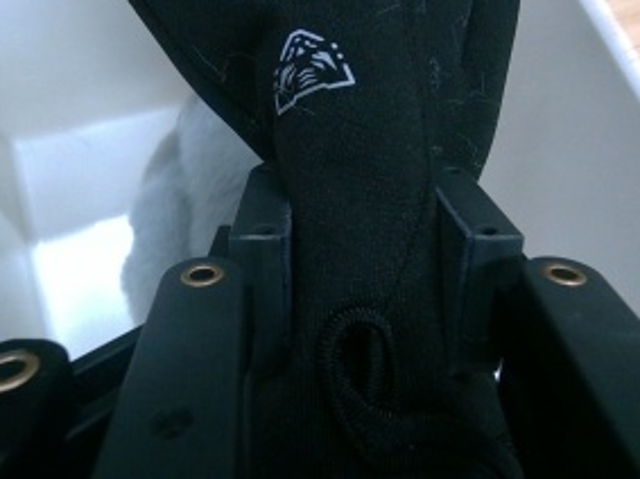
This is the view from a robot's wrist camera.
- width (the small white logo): 15 millimeters
